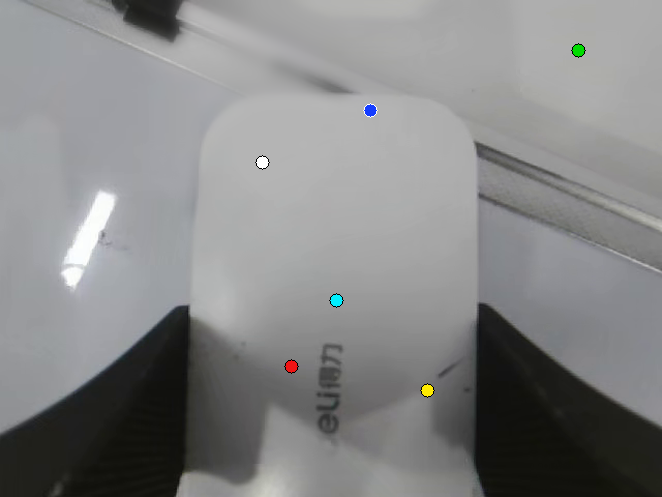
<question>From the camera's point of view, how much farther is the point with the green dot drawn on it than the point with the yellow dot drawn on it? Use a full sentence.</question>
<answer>Relative to the camera, the point with the green dot drawn on it is deeper than the point with the yellow dot drawn on it by 3.6 cm.</answer>
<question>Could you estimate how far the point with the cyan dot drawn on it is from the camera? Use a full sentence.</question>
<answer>In this image, the depth of the point with the cyan dot drawn on it is roughly 10.6 cm.</answer>
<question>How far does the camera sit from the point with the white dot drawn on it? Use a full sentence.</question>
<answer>In this image, the depth of the point with the white dot drawn on it is roughly 11.0 cm.</answer>
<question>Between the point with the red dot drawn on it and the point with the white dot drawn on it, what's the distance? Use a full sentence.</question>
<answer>The distance separating the point with the red dot drawn on it and the point with the white dot drawn on it is roughly 4.4 cm.</answer>
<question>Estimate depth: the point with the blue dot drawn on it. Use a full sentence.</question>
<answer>By my estimate, the point with the blue dot drawn on it is 11.1 cm from the camera.</answer>
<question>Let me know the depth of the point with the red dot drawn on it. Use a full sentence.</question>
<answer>Relative to the camera, the point with the red dot drawn on it sits at a depth of 10.6 cm.</answer>
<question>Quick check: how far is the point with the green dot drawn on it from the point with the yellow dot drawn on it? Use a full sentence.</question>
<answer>Measured point to point, the point with the green dot drawn on it and the point with the yellow dot drawn on it are 10.3 cm apart.</answer>
